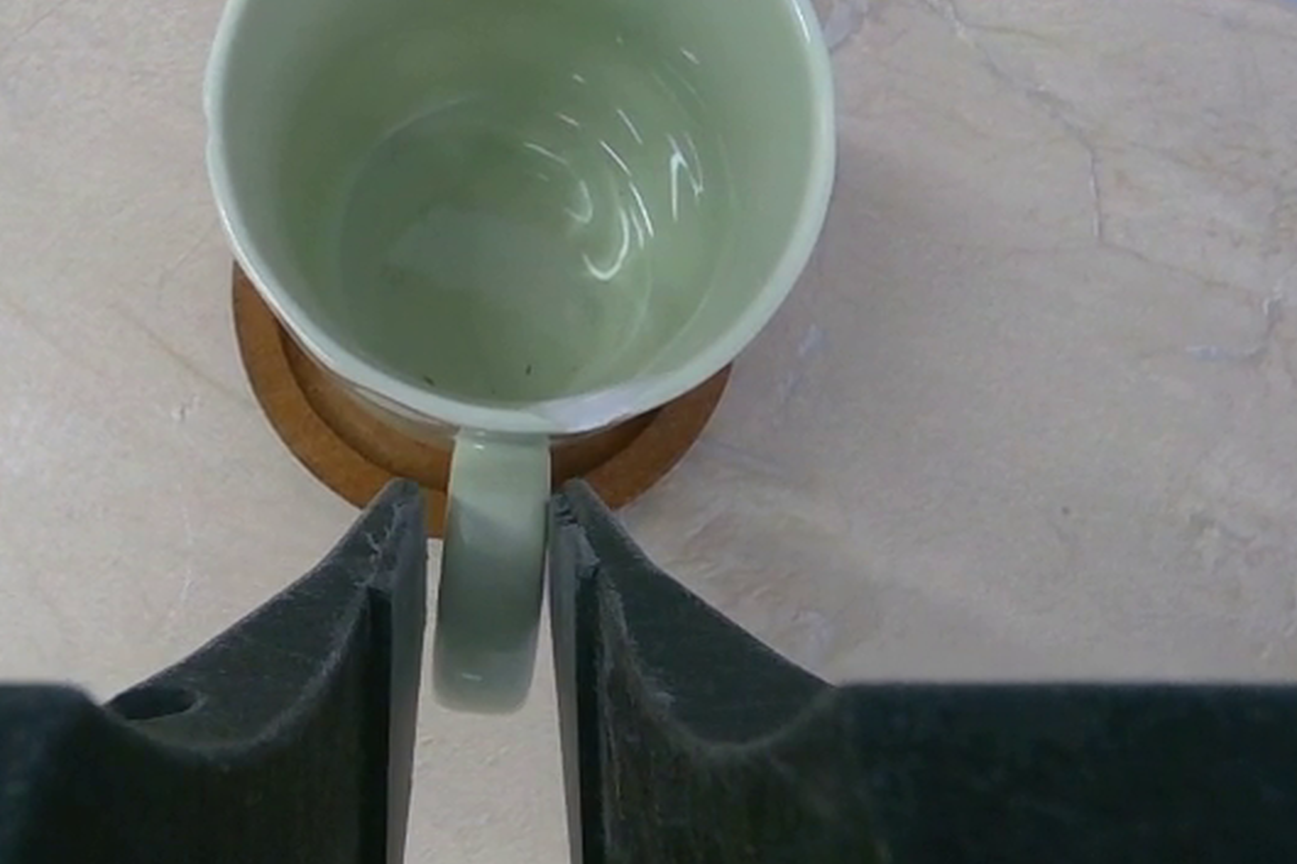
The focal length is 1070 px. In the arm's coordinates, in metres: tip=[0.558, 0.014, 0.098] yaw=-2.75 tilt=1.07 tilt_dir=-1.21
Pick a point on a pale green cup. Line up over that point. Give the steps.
Pale green cup: pixel (517, 86)
Where the gripper would land: (485, 500)
Error right in the picture ≈ 0.006 m
Error up in the picture ≈ 0.072 m
Picture right, in the arm's axes = (cos(yaw), sin(yaw)) = (cos(-2.75), sin(-2.75)) = (-0.924, -0.382)
Picture up, in the arm's axes = (-sin(yaw), cos(yaw)) = (0.382, -0.924)
Move = error right × picture right + error up × picture up = 0.006 × (-0.924, -0.382) + 0.072 × (0.382, -0.924) = (0.022, -0.069) m
Target = tip + move = (0.558, 0.014) + (0.022, -0.069) = (0.580, -0.055) m
Distance to move = √(0.022² + (-0.069)²) = 0.072 m
Lined up already (within 0.02 m)? 0.072 ≥ 0.02, so no
